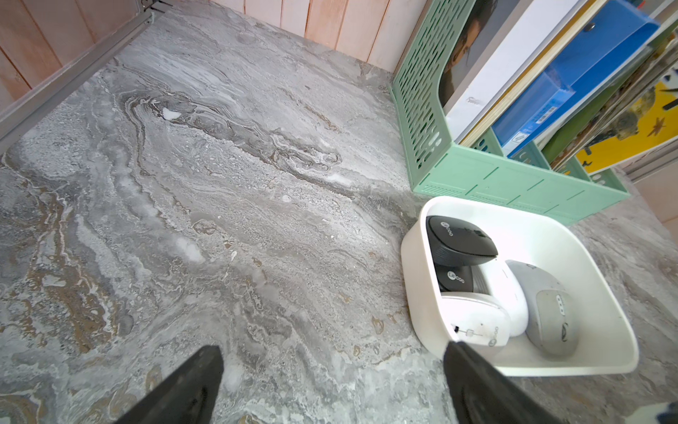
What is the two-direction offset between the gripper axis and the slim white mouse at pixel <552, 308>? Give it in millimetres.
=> right 247 millimetres and down 118 millimetres
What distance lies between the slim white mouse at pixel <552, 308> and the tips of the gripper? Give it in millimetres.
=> approximately 304 millimetres
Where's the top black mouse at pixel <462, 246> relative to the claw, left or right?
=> right
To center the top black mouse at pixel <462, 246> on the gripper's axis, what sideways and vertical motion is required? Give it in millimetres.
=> right 136 millimetres and down 51 millimetres
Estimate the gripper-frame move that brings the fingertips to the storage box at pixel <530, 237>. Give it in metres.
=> right 0.267 metres, down 0.079 metres and forward 0.211 metres
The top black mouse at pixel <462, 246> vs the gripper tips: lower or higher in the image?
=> higher
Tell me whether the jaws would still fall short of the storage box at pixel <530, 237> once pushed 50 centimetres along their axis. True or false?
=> false
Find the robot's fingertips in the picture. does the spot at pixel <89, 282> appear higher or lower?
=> higher
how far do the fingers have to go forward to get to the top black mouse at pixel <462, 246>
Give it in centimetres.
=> approximately 14.7 centimetres
